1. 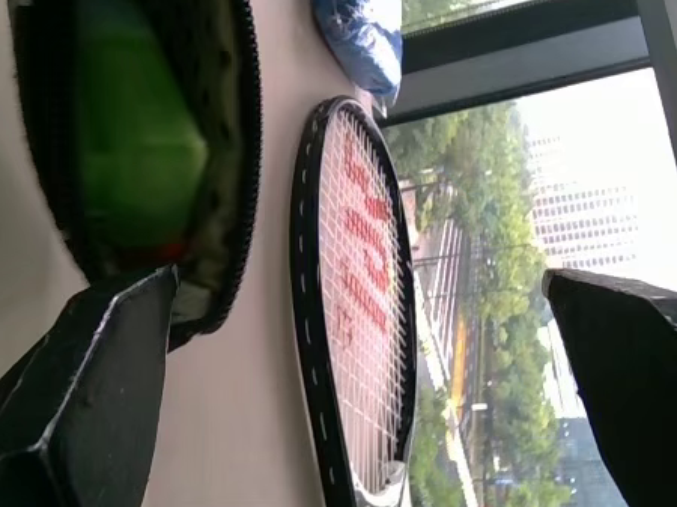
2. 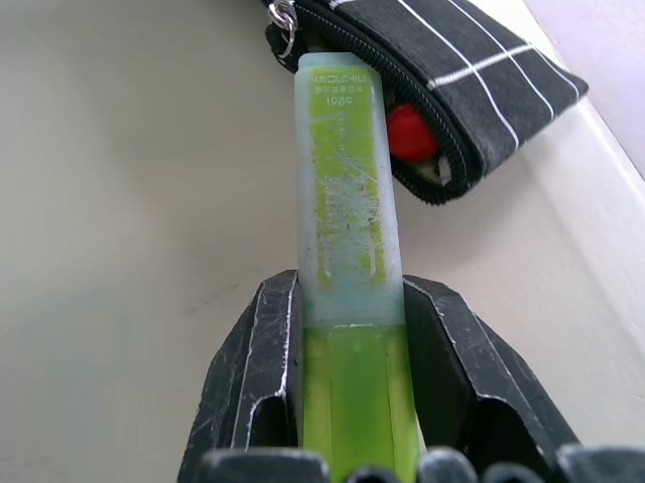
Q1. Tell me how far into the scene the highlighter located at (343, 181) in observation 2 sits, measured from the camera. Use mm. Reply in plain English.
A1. It's 97 millimetres away.

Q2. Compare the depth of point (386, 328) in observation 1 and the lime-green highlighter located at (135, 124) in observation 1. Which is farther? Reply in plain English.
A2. Point (386, 328) in observation 1.

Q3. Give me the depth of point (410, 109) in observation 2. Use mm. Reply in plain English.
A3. Around 116 millimetres.

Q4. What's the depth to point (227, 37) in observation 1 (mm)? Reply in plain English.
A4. Maybe 132 millimetres.

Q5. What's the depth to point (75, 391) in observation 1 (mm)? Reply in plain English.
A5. 63 millimetres from the camera.

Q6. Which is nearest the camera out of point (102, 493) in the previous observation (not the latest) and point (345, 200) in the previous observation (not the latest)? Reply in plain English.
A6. Point (102, 493) in the previous observation (not the latest) is closer.

